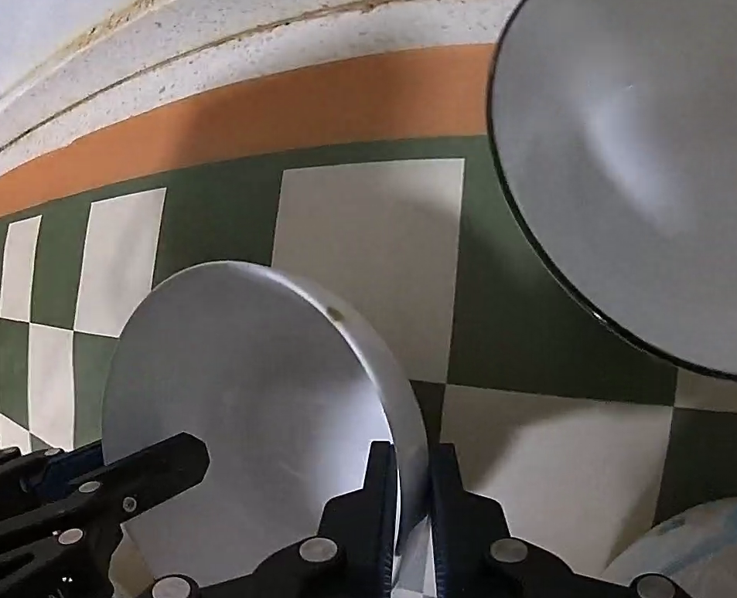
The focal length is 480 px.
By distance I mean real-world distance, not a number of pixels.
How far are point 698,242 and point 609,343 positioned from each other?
4.4 cm

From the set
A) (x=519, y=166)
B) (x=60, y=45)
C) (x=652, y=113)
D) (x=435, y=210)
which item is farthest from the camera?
(x=60, y=45)

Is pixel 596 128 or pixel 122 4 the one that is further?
pixel 122 4

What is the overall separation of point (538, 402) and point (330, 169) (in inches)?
4.48

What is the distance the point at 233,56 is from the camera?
8.33 inches

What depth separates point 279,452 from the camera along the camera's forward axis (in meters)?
0.168

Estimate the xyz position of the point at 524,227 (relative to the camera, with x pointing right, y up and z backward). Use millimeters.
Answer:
(30, 14, -90)

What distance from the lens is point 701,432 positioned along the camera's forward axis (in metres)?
0.117

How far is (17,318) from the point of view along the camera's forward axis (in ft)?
0.945

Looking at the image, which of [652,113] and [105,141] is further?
[105,141]

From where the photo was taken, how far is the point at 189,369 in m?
0.161

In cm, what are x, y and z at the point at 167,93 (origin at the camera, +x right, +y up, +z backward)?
(-11.3, 11.5, -23.1)

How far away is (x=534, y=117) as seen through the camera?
4.25 inches

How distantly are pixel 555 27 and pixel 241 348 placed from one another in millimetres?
138

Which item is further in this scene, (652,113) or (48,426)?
(48,426)

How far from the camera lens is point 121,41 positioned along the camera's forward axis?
0.692ft

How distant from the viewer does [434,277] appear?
0.159 meters

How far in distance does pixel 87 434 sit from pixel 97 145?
0.575 feet

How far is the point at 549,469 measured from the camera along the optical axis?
0.448 feet

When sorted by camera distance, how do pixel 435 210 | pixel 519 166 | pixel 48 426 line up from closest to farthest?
pixel 519 166 < pixel 435 210 < pixel 48 426

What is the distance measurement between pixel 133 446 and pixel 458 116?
17.0 cm

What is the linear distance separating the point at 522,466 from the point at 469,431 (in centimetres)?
2.1

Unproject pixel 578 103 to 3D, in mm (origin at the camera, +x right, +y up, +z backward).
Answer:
(59, 58, -120)
